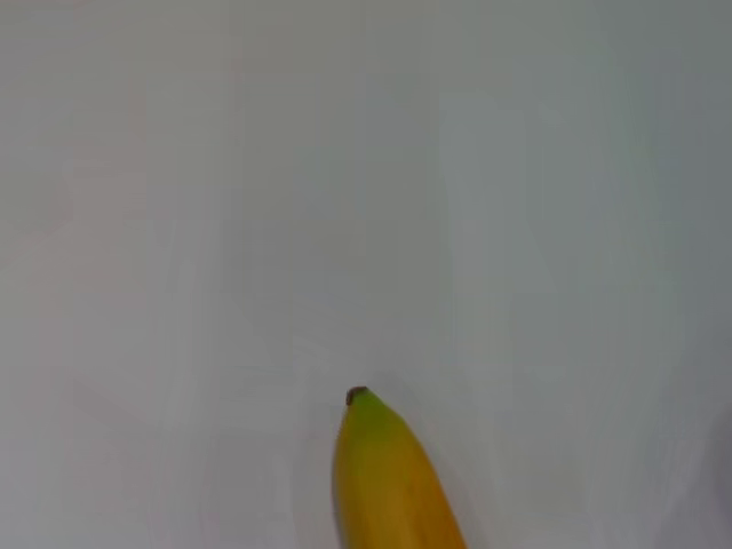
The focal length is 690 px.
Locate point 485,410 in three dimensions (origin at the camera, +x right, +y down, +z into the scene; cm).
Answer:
(5.2, 5.4, 28.4)

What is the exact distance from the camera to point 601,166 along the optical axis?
0.35 m

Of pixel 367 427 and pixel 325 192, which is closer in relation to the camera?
pixel 367 427

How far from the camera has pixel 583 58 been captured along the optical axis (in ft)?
1.27

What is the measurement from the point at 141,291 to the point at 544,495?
0.18 m

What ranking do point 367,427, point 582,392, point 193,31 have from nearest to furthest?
point 367,427, point 582,392, point 193,31

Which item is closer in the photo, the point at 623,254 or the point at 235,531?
the point at 235,531

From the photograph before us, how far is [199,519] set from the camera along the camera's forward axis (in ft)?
0.84

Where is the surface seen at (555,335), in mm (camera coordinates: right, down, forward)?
(85, 25, 302)

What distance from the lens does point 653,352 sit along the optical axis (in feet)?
0.99

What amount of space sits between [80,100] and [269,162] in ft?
0.34

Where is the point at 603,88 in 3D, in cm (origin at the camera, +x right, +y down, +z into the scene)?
(13.1, -10.1, 37.6)

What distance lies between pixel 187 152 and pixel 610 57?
235mm

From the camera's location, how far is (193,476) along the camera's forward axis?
26.4 centimetres

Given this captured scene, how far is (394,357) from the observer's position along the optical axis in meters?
0.29

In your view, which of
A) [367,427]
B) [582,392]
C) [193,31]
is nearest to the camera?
[367,427]

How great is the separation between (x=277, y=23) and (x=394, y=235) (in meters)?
0.15

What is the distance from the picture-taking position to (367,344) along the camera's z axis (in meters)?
0.29

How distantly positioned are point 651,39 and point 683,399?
216 mm

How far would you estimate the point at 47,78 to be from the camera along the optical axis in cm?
36.0

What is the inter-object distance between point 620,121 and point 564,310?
12.0cm

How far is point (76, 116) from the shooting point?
1.146 feet
